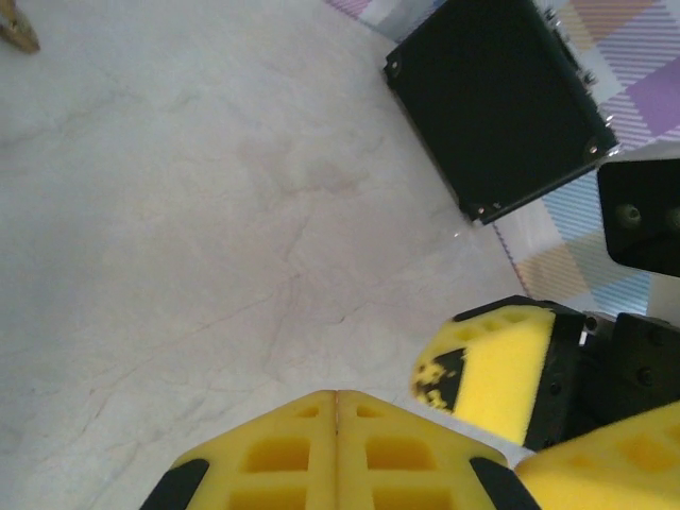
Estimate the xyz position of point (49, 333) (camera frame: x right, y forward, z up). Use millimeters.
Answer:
(-142, 206, -38)

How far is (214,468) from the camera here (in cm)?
6.1

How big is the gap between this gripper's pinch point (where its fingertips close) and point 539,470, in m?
0.048

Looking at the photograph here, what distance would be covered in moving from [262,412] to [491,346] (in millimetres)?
169

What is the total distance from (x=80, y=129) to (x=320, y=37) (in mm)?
394

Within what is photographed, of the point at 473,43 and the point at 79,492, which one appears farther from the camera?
the point at 473,43

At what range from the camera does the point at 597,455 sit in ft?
0.308

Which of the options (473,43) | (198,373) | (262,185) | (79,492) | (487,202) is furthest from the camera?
(487,202)

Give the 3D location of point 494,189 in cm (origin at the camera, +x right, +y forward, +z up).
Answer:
(22.9, 59.4, 9.5)

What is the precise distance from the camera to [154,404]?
8.90 inches

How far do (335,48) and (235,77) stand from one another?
23.8 centimetres

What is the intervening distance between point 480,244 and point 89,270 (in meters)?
0.543

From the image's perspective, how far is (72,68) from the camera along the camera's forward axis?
0.278 metres

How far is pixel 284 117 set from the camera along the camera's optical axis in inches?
16.69

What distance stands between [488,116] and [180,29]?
0.402 meters

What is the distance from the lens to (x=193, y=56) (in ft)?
1.205

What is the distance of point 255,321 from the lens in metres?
0.295

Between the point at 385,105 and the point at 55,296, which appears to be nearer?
the point at 55,296

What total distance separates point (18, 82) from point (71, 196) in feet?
0.258

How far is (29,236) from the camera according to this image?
218 millimetres

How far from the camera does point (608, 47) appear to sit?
0.639 m

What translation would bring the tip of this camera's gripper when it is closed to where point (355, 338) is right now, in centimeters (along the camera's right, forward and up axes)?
(1.8, 26.6, -3.5)

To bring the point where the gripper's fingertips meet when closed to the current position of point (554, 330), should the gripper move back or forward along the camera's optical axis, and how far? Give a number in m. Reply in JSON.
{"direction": "forward", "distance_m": 0.070}

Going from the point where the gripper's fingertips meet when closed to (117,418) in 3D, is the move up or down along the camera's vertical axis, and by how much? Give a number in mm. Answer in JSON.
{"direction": "down", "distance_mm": 47}

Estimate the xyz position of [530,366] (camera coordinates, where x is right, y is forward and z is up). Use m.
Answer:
(0.077, 0.162, -0.043)

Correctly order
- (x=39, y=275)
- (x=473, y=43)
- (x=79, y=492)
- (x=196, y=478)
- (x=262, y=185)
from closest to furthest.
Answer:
(x=196, y=478) < (x=79, y=492) < (x=39, y=275) < (x=262, y=185) < (x=473, y=43)

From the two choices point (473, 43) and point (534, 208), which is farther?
point (534, 208)
